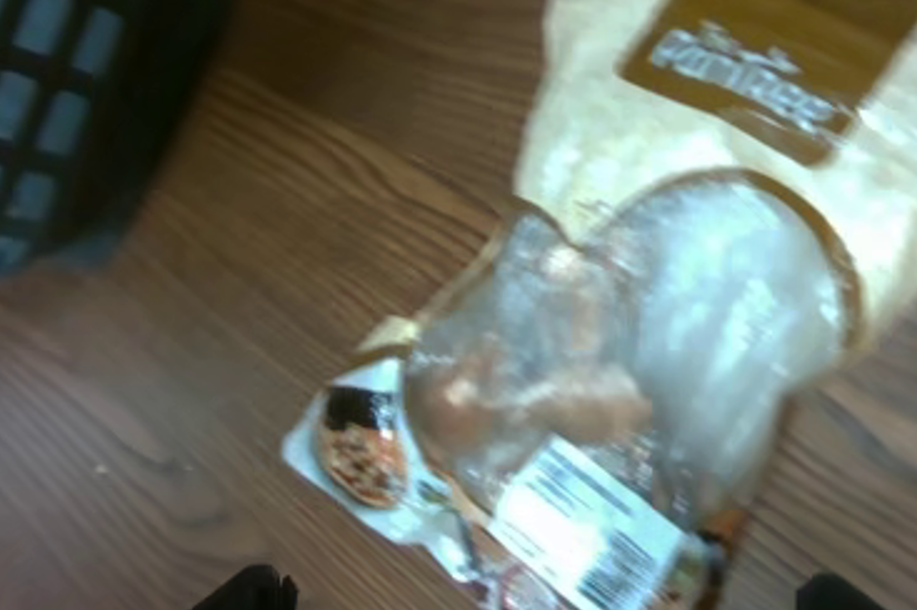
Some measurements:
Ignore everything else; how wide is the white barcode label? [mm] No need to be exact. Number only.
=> 50
